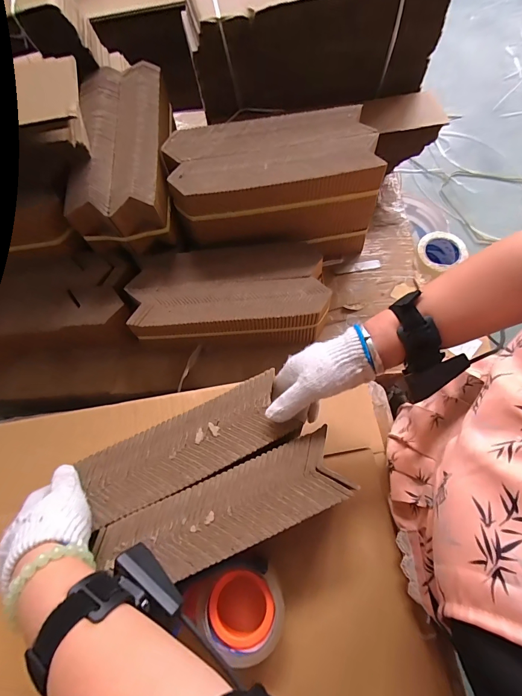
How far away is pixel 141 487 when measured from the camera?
0.36 metres

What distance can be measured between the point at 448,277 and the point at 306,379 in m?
0.17

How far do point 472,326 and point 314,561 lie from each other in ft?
1.11

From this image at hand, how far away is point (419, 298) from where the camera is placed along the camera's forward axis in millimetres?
342

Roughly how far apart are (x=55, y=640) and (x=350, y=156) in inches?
25.91

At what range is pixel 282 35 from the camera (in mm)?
583

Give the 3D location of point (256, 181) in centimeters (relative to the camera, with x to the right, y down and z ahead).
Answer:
(-0.7, -26.4, 53.7)

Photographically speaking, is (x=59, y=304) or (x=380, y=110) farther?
(x=380, y=110)

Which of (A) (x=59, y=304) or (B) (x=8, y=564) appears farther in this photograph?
(A) (x=59, y=304)

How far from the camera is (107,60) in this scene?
28.08 inches

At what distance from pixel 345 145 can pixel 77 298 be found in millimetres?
527

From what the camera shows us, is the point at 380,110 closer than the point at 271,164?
No

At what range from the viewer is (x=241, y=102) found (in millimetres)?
673

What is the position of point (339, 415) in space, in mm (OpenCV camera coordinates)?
(119, 101, 510)

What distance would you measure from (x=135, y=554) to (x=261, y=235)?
0.53 meters

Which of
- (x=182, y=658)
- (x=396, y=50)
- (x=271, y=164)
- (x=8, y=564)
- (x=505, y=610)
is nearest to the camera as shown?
(x=505, y=610)

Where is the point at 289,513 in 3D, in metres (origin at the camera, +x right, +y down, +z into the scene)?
(0.030, 0.171, 0.349)

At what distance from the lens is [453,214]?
1.76 meters

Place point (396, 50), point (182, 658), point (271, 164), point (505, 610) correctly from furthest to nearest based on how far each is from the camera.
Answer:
point (396, 50) > point (271, 164) > point (182, 658) > point (505, 610)

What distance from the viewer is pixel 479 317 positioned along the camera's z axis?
1.085 feet

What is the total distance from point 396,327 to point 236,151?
41.3 centimetres

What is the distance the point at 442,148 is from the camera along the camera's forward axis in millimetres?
1965

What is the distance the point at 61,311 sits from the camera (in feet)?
1.92
